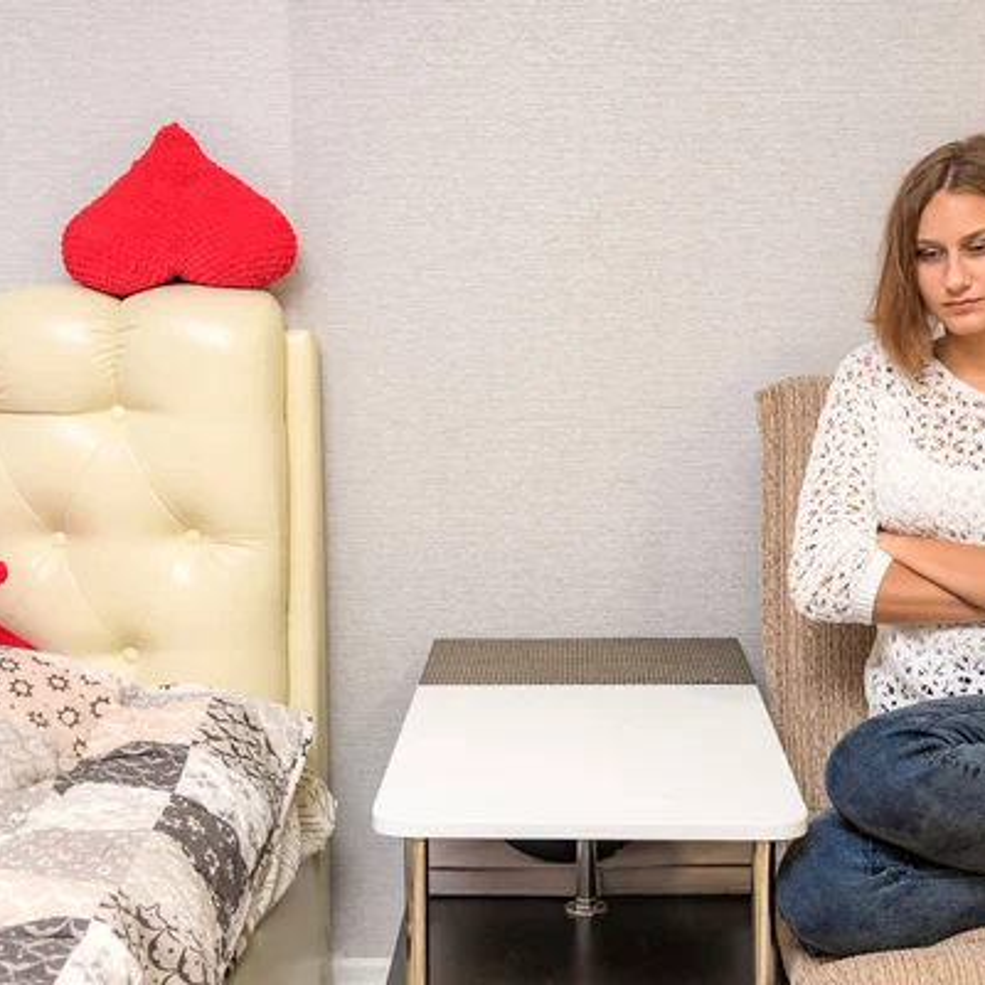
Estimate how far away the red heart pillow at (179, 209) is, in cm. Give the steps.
Endpoints: (61, 233), (296, 234)
Real span ≈ 32.2 cm
Span in pixels = √((296 - 61)² + (234 - 233)²) = 235 px
Focal length ≈ 1590 px
Depth = focal length × real span / span in pixels = 1590 × 32.2 / 235 = 217.9 cm
